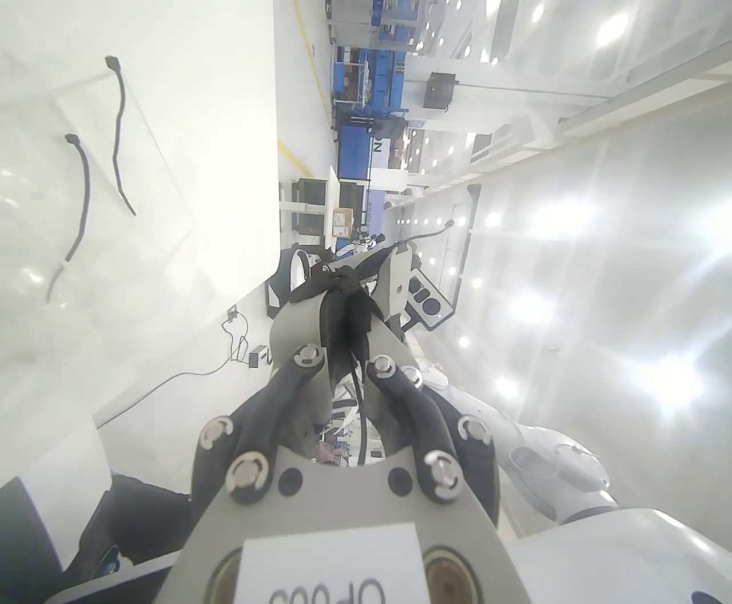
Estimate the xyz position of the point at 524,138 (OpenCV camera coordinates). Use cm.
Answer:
(308.3, -290.1, 456.9)

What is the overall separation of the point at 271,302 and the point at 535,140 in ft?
17.196

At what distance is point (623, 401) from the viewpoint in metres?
3.333

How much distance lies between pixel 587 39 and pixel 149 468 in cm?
689.9

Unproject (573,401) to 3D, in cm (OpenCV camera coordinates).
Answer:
(330.6, 151.6, 380.0)

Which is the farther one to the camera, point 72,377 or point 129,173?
point 129,173

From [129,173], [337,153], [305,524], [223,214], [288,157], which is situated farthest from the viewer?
[337,153]

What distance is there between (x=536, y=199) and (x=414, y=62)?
10.884ft

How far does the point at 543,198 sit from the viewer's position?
177.88 inches

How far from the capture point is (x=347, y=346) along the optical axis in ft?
0.439

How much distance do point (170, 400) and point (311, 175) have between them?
3.386 metres

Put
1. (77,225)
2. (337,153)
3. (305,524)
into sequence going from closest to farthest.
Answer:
(305,524), (77,225), (337,153)

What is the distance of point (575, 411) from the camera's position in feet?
12.390

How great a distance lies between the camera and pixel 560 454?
1.413 feet

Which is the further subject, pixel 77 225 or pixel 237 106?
pixel 237 106

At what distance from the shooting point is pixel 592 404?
360.5 cm

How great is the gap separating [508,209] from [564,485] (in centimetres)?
587.2

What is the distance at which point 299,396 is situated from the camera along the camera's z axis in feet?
0.275

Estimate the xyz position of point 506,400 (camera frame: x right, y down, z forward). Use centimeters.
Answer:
(287.7, 186.8, 473.5)

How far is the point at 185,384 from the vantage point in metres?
1.332

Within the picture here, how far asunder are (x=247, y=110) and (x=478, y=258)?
6047 millimetres

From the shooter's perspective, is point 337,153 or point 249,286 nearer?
point 249,286

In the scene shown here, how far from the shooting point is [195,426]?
4.812 feet
